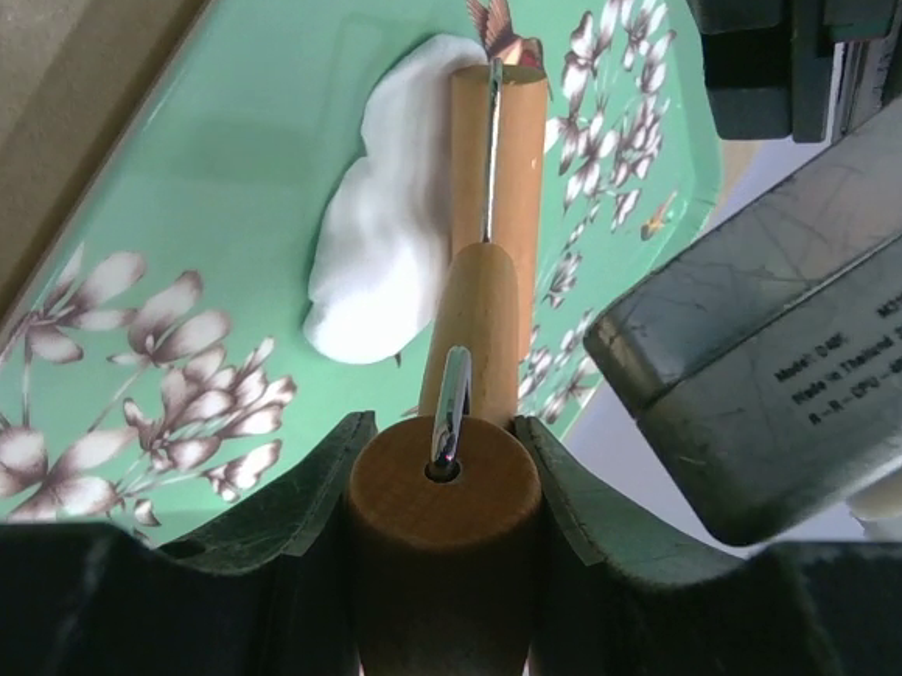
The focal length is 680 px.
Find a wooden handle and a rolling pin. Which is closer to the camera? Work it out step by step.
Wooden handle: at (476, 322), depth ~ 16.3 cm
Rolling pin: at (444, 499), depth ~ 9.3 cm
Compare the depths: 9.3 < 16.3
Closer: rolling pin
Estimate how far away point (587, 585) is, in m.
0.075
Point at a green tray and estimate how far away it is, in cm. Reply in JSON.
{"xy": [151, 392], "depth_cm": 19.6}
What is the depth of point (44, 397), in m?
0.169
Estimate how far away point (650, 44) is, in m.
0.325
